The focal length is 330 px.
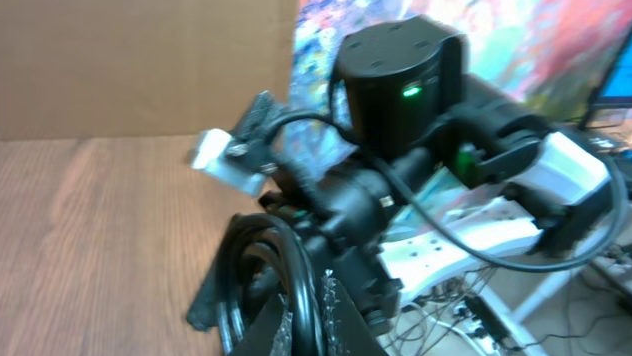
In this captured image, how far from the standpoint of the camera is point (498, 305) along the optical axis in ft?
5.07

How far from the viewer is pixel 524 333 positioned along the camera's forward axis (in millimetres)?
1455

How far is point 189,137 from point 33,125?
0.30 metres

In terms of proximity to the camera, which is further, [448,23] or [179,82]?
[448,23]

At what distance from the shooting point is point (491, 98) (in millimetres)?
234

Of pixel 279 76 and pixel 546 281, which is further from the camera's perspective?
pixel 546 281

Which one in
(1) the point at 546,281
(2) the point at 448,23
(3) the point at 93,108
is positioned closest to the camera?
(3) the point at 93,108

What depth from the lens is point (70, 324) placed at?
1.351ft

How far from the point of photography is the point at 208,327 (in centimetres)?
21.9

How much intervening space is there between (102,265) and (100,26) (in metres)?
0.43

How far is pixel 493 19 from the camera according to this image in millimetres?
884

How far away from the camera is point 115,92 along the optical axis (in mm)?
668

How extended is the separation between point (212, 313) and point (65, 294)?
0.36 m

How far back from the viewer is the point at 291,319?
0.238ft

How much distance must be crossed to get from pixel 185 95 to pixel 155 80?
0.07 meters

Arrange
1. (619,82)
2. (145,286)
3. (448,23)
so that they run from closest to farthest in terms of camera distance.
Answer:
(145,286)
(448,23)
(619,82)

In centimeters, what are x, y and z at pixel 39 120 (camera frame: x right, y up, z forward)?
(-55.7, 11.6, 65.0)

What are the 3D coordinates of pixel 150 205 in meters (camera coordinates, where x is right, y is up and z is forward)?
(-0.301, -0.050, 0.591)

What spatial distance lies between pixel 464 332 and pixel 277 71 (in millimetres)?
1359

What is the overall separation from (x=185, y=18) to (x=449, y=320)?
4.983 feet

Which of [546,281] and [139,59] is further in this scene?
[546,281]

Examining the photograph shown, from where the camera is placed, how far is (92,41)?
23.58 inches

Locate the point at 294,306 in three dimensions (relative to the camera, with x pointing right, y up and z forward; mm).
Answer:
(-5, -29, 74)
